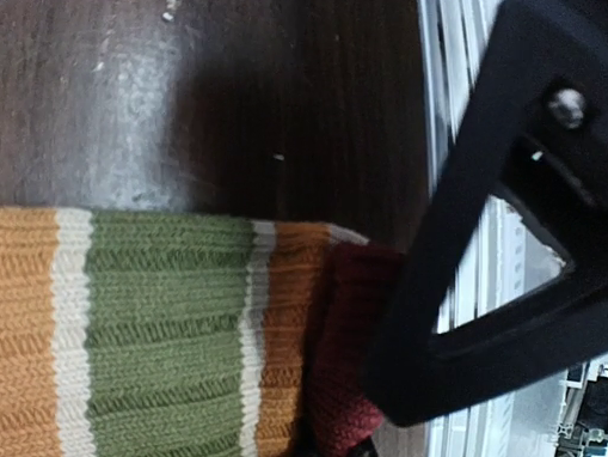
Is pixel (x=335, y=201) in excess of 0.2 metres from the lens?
no

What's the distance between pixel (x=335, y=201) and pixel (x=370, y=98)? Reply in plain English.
Taking depth into account, pixel (x=335, y=201) and pixel (x=370, y=98) are 0.036 metres apart.

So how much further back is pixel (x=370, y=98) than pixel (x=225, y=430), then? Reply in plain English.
Depth-wise, pixel (x=370, y=98) exceeds pixel (x=225, y=430) by 0.044 metres.

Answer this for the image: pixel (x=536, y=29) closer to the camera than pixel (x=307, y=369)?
yes

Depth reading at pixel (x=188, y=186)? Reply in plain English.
Looking through the camera, pixel (x=188, y=186) is about 0.074 metres away.

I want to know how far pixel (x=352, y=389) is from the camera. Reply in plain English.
Pixel (x=352, y=389) is at a depth of 0.078 metres.

